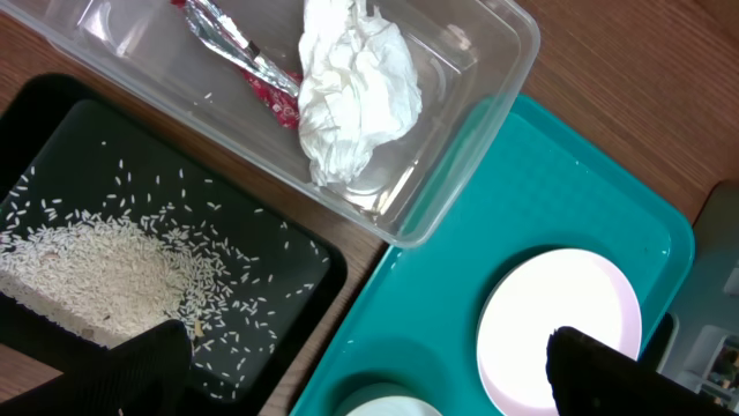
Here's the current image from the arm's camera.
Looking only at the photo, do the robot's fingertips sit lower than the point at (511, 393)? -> No.
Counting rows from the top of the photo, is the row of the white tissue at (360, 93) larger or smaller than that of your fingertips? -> The row number is smaller for the white tissue at (360, 93).
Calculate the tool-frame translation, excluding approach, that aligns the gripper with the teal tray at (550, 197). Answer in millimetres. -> To line the gripper up with the teal tray at (550, 197) in its own frame, it should move 185mm to the right and 86mm down.
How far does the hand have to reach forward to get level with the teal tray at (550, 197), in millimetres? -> About 282mm.
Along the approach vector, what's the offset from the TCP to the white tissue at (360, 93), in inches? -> I'd say 9in.
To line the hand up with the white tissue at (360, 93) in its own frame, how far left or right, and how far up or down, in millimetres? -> The sideways and vertical offset from the gripper's axis to the white tissue at (360, 93) is 8mm to the left and 25mm up.
